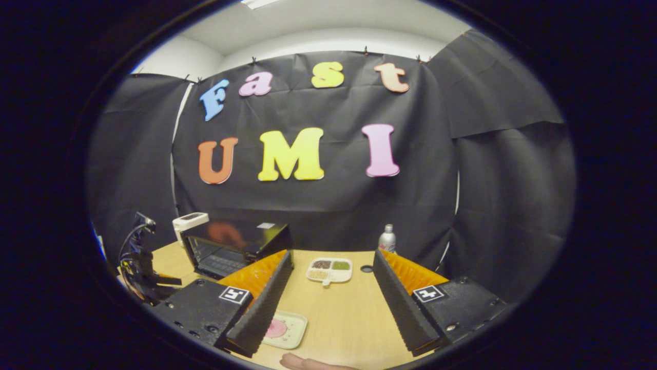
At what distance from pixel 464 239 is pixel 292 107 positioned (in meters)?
1.214

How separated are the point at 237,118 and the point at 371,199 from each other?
90.7 centimetres

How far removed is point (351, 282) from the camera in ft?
1.571

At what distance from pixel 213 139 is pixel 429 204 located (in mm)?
1286

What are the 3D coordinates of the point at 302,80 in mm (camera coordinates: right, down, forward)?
(-152, -698, 750)

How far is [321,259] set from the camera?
63.3 cm

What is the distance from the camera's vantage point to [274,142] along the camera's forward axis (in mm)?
793

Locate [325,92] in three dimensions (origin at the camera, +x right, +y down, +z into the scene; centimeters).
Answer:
(-2.1, -57.9, 74.7)

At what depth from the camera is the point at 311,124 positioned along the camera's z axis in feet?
2.536

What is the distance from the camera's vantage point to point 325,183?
2.592 ft

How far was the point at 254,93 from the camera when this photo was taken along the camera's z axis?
755mm

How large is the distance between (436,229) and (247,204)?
1.065 m

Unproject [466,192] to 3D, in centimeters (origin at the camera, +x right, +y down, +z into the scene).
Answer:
(70.4, 2.5, 62.8)

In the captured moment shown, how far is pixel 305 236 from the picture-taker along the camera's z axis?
817mm

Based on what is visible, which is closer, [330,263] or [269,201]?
[330,263]

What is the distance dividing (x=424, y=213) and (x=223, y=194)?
44.05 inches

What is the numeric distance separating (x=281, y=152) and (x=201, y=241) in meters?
0.601

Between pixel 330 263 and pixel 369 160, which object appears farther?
pixel 369 160

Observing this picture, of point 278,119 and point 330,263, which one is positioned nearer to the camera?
point 330,263

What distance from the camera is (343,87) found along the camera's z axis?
740mm

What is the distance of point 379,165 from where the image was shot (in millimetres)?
761
